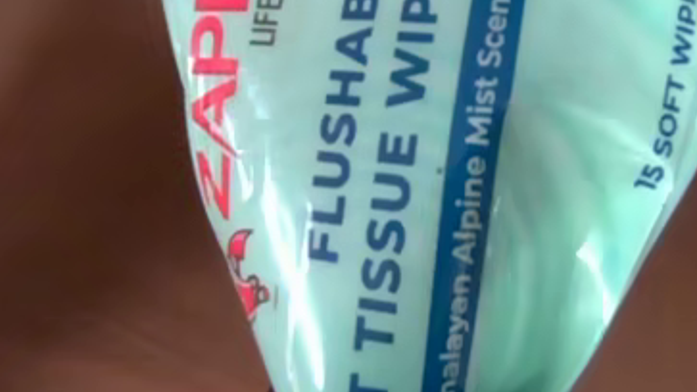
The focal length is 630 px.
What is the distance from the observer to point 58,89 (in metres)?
0.556

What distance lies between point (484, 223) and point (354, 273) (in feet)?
0.047

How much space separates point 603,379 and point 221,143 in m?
0.283

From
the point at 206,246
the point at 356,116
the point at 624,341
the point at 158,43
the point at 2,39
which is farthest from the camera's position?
the point at 2,39

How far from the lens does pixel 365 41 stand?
0.065 m

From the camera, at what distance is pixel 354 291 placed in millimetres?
64

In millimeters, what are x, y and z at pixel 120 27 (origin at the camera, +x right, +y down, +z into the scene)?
(-197, -147, 560)

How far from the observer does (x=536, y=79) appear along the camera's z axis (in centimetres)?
6.4

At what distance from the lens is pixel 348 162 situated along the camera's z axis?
64mm

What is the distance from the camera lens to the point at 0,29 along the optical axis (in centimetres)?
62.8

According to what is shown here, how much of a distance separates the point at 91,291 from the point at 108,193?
0.074 metres

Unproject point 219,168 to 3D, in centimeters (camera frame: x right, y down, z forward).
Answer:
(-1.4, -0.3, 7.0)

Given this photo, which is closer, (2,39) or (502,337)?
(502,337)

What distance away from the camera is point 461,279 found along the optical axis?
2.49 inches

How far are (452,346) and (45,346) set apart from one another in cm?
44.4

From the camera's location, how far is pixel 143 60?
0.529 m

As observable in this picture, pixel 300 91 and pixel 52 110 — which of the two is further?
pixel 52 110

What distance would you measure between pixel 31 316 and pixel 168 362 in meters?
0.124

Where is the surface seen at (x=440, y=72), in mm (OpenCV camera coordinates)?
(10, -13, 63)

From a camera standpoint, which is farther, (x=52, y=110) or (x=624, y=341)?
(x=52, y=110)

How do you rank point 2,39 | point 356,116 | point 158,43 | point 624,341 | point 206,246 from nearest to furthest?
1. point 356,116
2. point 624,341
3. point 206,246
4. point 158,43
5. point 2,39

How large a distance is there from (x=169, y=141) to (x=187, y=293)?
0.124 meters

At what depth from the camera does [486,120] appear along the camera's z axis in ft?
0.206
